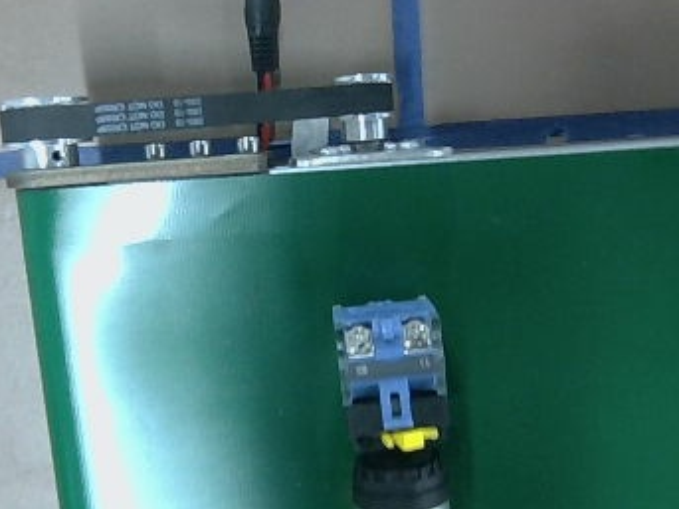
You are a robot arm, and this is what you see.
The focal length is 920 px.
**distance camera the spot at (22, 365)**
Around 358 mm

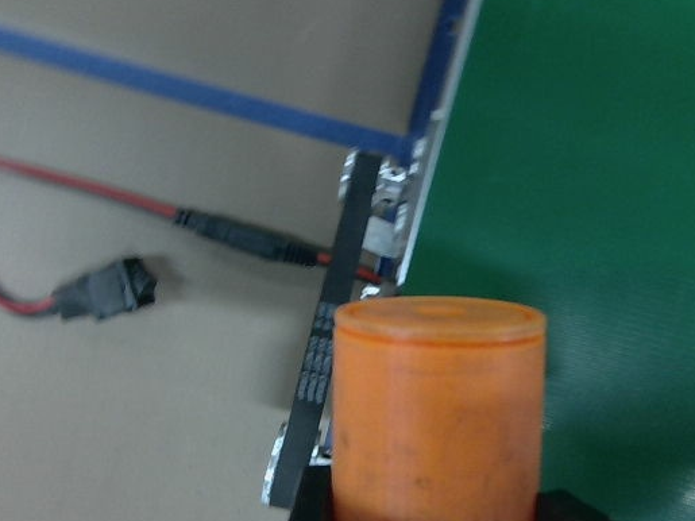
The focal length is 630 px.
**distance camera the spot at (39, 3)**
Around 265 mm

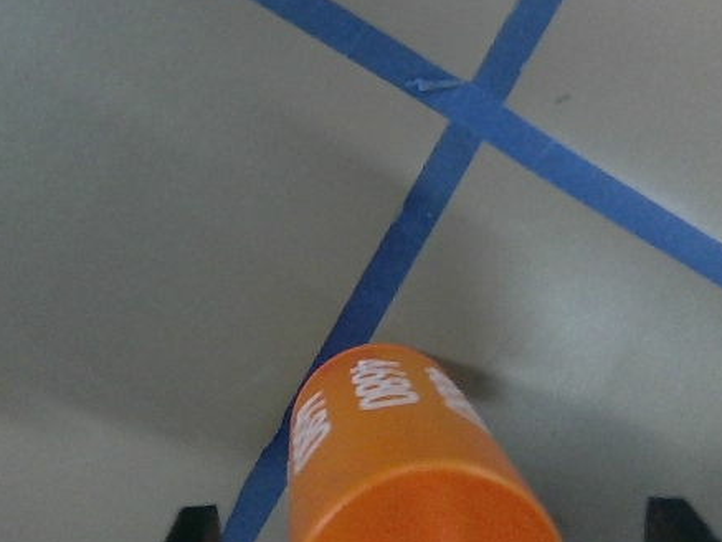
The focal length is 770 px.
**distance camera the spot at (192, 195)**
Around 189 mm

